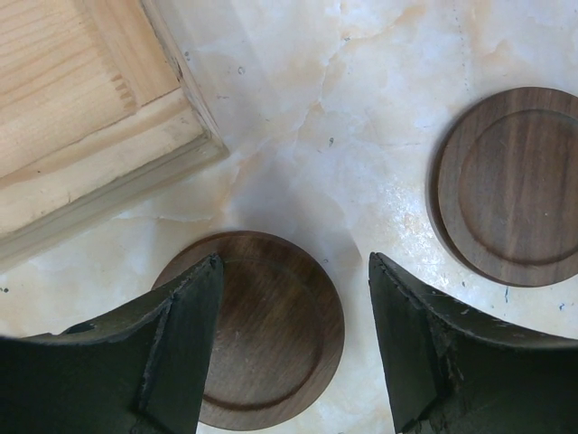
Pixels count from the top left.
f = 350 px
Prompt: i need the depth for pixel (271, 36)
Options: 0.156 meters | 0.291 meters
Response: 0.156 meters

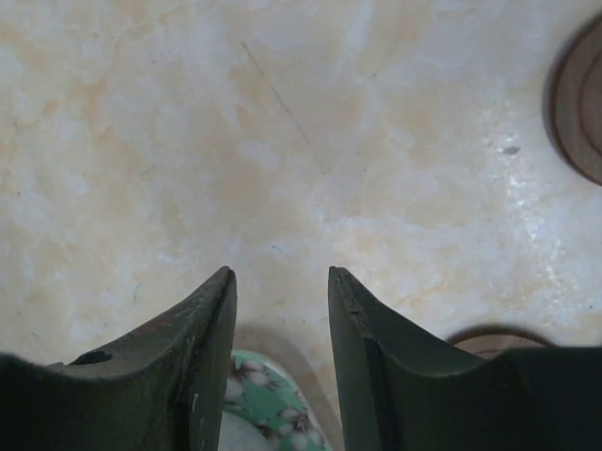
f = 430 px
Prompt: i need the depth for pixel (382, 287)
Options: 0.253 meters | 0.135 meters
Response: 0.253 meters

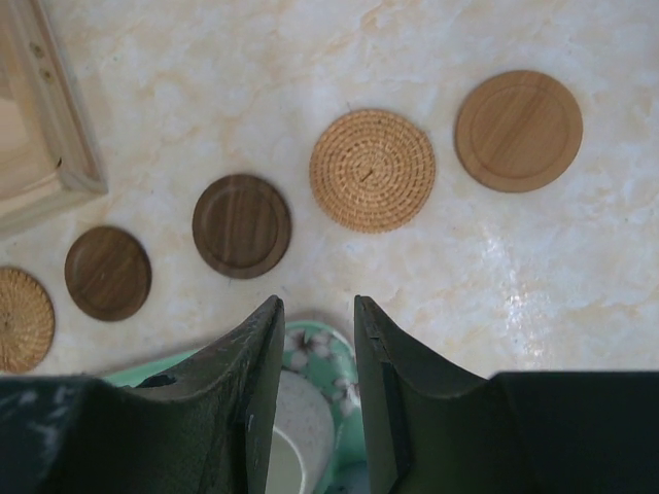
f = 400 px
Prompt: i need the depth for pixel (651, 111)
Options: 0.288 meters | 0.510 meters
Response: 0.288 meters

